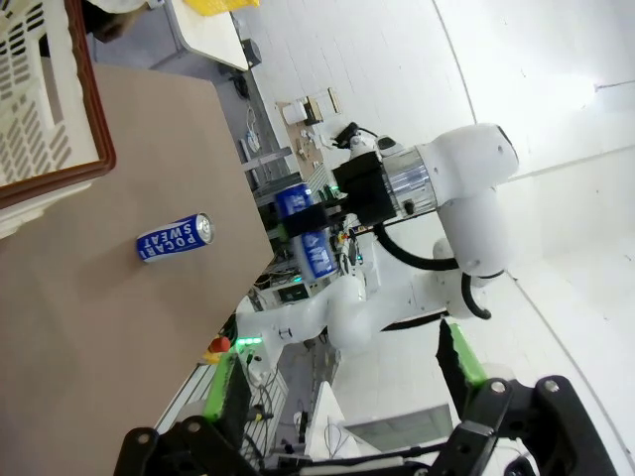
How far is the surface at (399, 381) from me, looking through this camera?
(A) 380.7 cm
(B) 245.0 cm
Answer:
(A)
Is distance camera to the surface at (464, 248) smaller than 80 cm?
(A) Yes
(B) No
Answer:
(A)
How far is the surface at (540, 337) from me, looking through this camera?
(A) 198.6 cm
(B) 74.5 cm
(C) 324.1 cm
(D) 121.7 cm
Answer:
(C)
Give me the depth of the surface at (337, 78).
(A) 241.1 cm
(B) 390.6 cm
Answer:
(B)
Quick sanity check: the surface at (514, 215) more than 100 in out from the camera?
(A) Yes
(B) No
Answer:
(A)
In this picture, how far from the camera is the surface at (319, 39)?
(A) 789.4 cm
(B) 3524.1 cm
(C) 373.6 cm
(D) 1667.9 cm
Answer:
(C)
